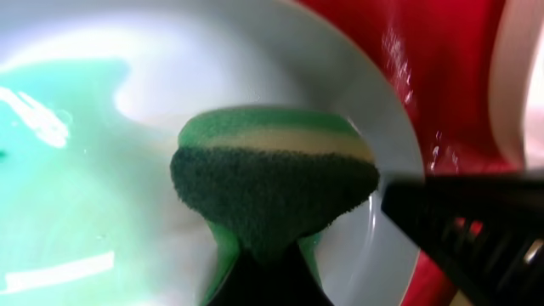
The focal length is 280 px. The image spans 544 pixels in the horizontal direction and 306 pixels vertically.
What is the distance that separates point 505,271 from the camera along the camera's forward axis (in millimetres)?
92

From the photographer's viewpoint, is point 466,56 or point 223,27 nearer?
point 223,27

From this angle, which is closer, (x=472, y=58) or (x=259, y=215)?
(x=259, y=215)

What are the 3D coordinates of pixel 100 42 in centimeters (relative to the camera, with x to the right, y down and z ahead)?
(-4.3, -2.8, 6.8)

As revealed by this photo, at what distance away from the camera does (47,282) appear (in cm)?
8.3

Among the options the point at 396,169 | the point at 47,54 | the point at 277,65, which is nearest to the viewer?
the point at 47,54

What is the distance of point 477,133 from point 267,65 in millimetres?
113

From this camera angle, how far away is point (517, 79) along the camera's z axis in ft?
0.324

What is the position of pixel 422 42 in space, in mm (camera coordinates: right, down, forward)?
(59, -44, 109)

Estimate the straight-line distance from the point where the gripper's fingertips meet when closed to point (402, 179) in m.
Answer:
0.060

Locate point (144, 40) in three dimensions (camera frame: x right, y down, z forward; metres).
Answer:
(-0.033, -0.030, 0.071)

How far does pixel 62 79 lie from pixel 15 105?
0.039 ft

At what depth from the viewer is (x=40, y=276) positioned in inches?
3.20

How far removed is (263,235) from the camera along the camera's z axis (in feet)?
0.242

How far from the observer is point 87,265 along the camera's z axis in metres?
0.086

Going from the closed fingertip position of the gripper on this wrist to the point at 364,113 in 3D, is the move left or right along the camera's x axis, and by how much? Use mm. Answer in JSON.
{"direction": "right", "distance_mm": 36}

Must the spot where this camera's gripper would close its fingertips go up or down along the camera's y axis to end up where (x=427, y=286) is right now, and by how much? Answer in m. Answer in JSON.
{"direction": "down", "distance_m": 0.045}

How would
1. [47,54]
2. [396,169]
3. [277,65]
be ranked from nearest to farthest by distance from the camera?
[47,54]
[277,65]
[396,169]

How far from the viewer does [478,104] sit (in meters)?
0.127

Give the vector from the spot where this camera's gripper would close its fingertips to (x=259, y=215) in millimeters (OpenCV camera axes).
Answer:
(-3, -17, -23)

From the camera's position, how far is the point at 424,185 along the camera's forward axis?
99 millimetres

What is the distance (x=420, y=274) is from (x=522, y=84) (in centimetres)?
11.0

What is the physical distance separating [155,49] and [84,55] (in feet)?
0.055

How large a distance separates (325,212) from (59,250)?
7.8cm

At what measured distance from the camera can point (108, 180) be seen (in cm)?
8.0

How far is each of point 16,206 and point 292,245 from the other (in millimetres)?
75

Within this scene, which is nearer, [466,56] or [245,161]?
[245,161]
